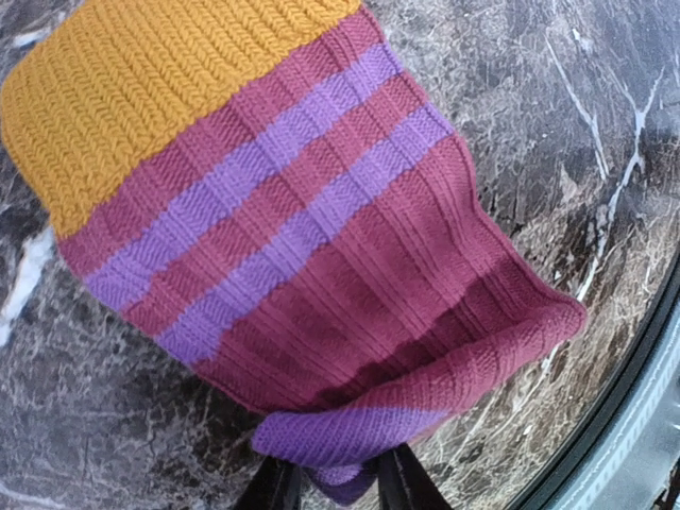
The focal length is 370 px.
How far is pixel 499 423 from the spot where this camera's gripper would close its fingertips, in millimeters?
77

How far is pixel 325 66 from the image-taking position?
0.232 ft

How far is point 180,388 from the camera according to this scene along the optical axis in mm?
82

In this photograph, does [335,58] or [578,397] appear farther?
[578,397]

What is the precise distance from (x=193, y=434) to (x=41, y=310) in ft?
0.17

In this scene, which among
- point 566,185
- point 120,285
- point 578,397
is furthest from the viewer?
point 578,397

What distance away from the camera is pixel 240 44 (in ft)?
0.20

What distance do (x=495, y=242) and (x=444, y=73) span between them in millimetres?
53

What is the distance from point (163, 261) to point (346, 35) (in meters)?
0.06

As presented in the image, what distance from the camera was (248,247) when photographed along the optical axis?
0.07 meters

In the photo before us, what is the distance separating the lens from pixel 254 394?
8.2cm

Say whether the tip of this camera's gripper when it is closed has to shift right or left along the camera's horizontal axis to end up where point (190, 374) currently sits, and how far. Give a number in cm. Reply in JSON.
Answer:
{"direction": "left", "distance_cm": 3.7}

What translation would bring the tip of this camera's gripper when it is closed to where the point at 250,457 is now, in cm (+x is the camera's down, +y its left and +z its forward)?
(0.5, 2.5, 0.0)

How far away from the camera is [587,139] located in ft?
0.42

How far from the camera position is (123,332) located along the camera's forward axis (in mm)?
76

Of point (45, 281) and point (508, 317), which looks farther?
point (508, 317)

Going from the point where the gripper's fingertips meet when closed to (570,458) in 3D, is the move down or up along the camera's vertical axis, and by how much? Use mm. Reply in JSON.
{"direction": "down", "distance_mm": 66}

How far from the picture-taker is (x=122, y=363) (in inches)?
3.01

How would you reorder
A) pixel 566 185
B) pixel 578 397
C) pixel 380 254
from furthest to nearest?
pixel 578 397, pixel 566 185, pixel 380 254

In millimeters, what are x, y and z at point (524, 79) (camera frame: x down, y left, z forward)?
(-66, -72, 111)

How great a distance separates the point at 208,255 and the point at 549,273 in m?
0.12

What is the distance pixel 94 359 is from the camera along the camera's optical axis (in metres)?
0.07

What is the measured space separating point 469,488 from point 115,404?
0.14 m

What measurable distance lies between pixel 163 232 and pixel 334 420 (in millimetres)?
54

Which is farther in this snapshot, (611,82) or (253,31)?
(611,82)

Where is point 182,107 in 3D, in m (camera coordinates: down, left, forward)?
(-0.028, 0.028, 0.061)

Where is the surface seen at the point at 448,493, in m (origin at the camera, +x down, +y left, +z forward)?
(0.097, -0.048, 0.123)
